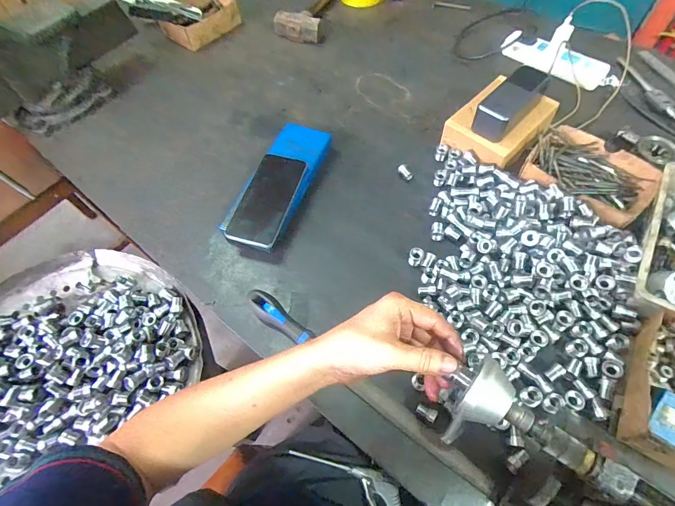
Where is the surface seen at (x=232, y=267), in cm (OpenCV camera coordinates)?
(-15.7, 2.1, 54.0)

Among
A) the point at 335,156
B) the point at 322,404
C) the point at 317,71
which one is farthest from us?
the point at 317,71

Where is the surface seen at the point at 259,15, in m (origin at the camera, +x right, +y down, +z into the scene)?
(-0.196, -0.599, 0.911)

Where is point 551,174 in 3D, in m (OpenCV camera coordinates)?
(0.339, -0.125, 0.573)

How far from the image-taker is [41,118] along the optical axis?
2.401ft

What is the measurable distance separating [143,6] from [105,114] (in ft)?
0.892

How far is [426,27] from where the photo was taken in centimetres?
82.3

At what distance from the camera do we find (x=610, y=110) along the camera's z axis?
0.690 metres

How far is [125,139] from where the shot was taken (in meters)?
0.612

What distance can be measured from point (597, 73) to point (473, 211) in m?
0.444

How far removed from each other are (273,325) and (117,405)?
0.765ft

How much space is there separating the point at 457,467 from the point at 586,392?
0.573 ft

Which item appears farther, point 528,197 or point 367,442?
point 528,197

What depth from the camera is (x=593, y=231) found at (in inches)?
19.25

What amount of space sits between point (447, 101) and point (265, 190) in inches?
16.71

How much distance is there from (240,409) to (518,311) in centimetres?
36.3

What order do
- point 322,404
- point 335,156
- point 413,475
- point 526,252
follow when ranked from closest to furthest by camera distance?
point 413,475
point 322,404
point 526,252
point 335,156

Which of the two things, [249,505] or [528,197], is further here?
[528,197]

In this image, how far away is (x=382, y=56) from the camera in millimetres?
811

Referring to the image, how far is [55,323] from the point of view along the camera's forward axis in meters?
0.530

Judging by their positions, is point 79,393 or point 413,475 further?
point 79,393

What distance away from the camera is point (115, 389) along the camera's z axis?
0.484m

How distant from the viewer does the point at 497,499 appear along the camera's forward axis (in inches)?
15.08
